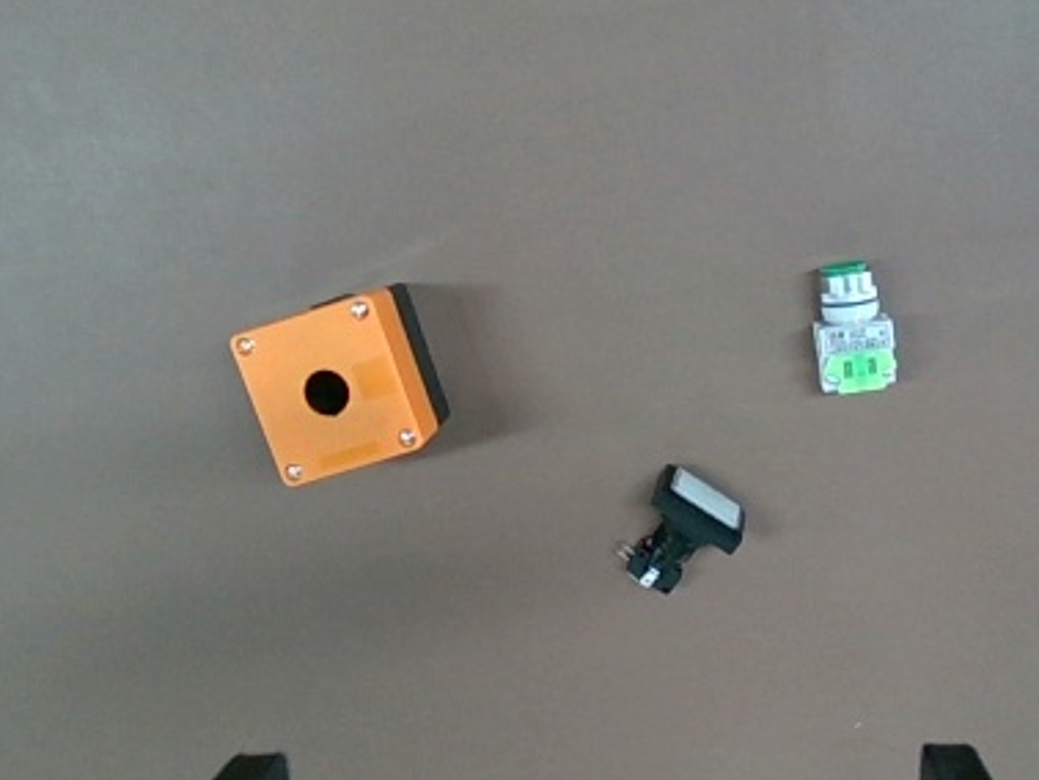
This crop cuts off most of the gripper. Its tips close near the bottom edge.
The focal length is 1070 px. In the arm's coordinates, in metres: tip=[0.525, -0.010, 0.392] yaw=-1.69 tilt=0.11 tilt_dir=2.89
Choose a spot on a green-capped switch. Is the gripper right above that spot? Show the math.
Green-capped switch: at (856, 333)
Where the gripper would land: (670, 341)
Error right in the picture: about 0.093 m
Error up in the picture: about 0.006 m
Picture right, in the arm's axes = (cos(yaw), sin(yaw)) = (cos(-1.69), sin(-1.69)) = (-0.119, -0.993)
Picture up, in the arm's axes = (-sin(yaw), cos(yaw)) = (0.993, -0.119)
Move = error right * picture right + error up * picture up = 0.093 * (-0.119, -0.993) + 0.006 * (0.993, -0.119) = (-0.005, -0.093) m
Target = tip + move = (0.525, -0.010) + (-0.005, -0.093) = (0.520, -0.103) m
Distance to move = sqrt((-0.005)^2 + (-0.093)^2) = 0.093 m
Lined up (within 0.02 m)? 0.093 >= 0.02, so no
